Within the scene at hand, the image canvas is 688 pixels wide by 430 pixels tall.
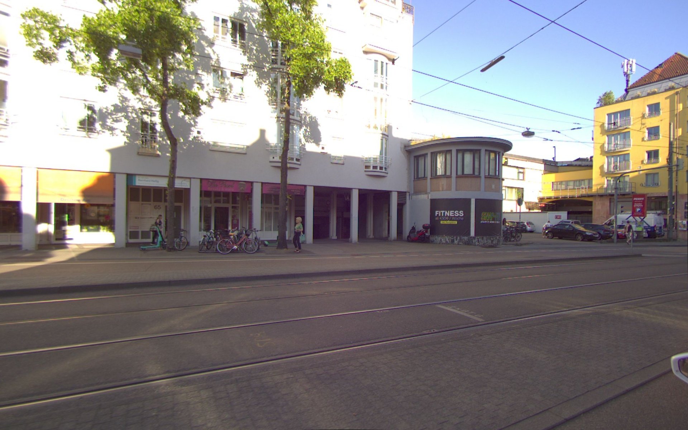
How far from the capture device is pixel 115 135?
16739 mm

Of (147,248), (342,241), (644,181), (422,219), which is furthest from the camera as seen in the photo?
(644,181)

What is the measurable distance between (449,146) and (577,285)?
615 inches

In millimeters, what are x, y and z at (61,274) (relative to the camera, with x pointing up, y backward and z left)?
(-1297, -8428, 6817)

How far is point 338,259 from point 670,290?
8943 mm

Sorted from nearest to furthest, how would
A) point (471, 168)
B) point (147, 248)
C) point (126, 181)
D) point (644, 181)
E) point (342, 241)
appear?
1. point (147, 248)
2. point (126, 181)
3. point (342, 241)
4. point (471, 168)
5. point (644, 181)

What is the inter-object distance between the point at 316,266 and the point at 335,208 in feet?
70.0

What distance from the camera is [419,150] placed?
979 inches

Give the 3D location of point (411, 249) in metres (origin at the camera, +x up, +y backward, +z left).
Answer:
(-1.61, -18.49, -3.40)

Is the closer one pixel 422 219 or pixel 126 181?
pixel 126 181

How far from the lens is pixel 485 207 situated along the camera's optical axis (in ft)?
75.2

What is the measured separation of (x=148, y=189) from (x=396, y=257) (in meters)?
15.2

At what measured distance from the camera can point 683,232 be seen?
133 ft

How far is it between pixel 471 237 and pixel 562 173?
130 feet

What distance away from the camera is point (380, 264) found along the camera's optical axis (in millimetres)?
10742

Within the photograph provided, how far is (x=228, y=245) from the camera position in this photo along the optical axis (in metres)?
15.9

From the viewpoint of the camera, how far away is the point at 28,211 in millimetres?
15201

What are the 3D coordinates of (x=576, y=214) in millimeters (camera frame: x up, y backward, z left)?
(426, -51424, -33490)

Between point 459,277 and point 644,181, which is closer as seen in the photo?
point 459,277

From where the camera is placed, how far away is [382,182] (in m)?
24.7

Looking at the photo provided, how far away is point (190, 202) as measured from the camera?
18447mm

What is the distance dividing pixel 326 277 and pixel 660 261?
1389cm

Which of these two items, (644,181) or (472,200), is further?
(644,181)
